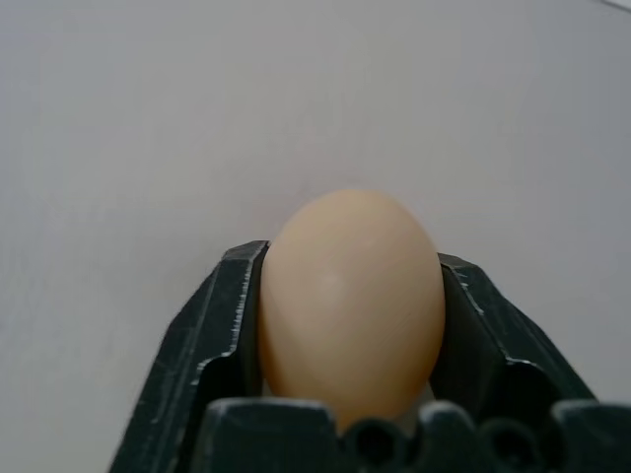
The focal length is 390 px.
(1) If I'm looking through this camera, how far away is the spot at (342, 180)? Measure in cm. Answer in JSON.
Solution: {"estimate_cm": 12.5}
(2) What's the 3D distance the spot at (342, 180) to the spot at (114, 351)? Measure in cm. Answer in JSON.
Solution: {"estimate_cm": 8.0}
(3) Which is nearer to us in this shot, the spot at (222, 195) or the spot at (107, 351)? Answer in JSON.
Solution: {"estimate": "spot at (107, 351)"}
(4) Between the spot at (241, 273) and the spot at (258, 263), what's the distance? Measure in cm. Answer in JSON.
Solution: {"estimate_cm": 0.9}
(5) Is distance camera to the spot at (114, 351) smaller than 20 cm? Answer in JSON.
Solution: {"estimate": true}
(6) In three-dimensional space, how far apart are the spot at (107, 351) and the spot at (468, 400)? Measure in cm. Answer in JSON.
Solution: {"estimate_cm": 7.8}
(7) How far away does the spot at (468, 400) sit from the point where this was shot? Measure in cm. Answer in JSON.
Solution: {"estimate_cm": 6.5}
